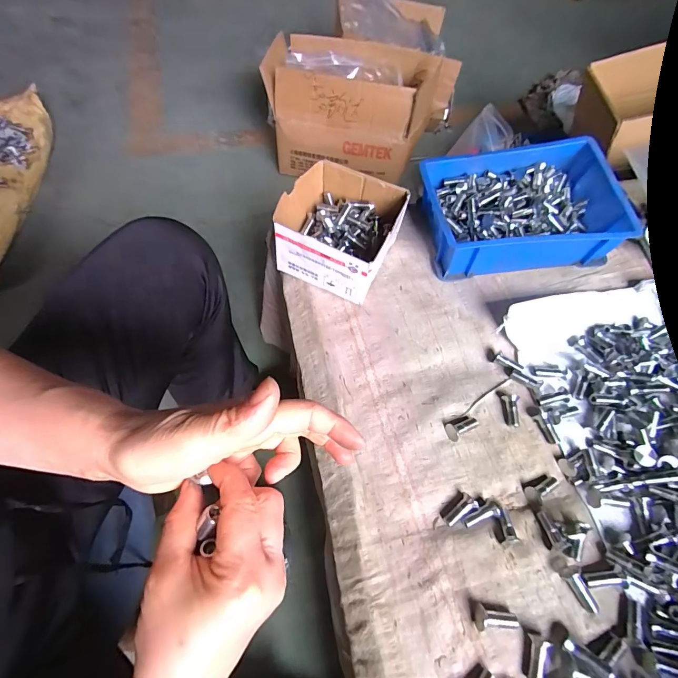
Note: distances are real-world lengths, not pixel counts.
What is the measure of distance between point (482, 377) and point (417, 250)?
0.708 feet

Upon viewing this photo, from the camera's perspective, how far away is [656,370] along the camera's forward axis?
0.449 meters

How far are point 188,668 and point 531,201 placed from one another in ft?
2.022

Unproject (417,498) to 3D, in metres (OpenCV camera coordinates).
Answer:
(0.079, 0.162, 0.381)

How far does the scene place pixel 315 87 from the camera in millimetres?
905

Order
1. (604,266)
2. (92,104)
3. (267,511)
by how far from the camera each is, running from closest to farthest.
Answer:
(267,511) < (604,266) < (92,104)

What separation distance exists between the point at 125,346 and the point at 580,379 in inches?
19.98

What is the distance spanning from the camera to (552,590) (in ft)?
1.140

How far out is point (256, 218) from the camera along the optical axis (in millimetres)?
1033

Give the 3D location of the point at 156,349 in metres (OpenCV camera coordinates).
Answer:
(-0.182, 0.010, 0.373)

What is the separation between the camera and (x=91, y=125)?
118.7cm

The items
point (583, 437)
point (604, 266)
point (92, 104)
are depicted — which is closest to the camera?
point (583, 437)

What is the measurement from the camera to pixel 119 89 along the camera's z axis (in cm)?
125.7

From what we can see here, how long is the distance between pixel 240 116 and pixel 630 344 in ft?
4.620

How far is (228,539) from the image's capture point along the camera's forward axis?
7.61 inches

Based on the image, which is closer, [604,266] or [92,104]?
[604,266]

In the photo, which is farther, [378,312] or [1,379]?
[378,312]

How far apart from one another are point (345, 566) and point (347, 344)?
0.778 feet

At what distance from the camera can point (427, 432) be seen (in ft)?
1.358

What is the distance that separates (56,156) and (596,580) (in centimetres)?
153.8

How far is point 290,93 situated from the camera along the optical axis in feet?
3.025

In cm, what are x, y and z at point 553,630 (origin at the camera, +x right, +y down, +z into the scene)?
(19.0, 25.8, 33.2)

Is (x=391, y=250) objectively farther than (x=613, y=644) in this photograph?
Yes
